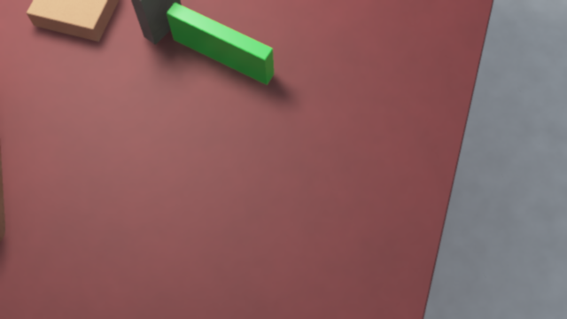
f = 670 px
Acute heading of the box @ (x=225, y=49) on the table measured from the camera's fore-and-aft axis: 58°
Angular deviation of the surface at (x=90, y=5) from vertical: 90°
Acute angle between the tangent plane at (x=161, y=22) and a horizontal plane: 90°
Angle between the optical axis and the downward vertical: 25°
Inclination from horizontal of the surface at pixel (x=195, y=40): 90°
